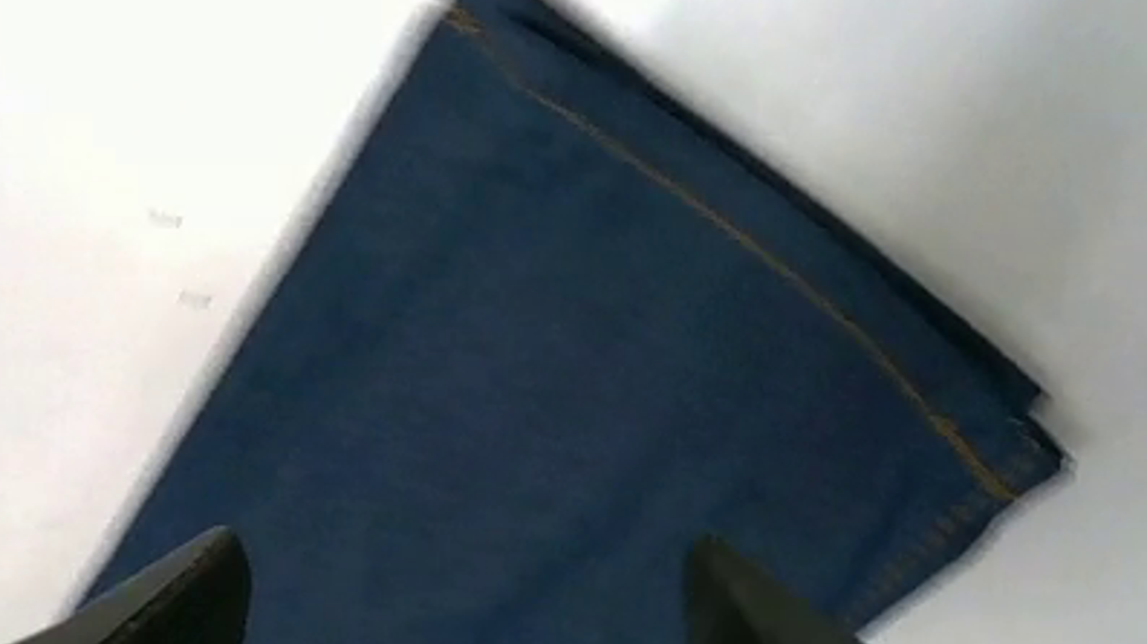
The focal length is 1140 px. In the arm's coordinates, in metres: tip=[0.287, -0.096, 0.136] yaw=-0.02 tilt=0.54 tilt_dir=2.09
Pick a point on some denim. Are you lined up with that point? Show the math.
Denim: pixel (561, 342)
Spot straight below the gripper: (651, 277)
Gap right in the image ≈ -0.022 m
Gap up in the image ≈ -0.018 m
Image right, in the arm's axes = (cos(yaw), sin(yaw)) = (cos(-0.02), sin(-0.02)) = (1.000, -0.020)
Image up, in the arm's axes = (-sin(yaw), cos(yaw)) = (0.020, 1.000)
Move = gap right · image right + gap up · image up = -0.022 · (1.000, -0.020) + (-0.018) · (0.020, 1.000) = (-0.022, -0.018) m
Target = tip + move = (0.287, -0.096) + (-0.022, -0.018) = (0.265, -0.114) m
Distance to move = √((-0.022)² + (-0.018)²) = 0.028 m
Lined up (within 0.02 m)? 0.028 ≥ 0.02, so no
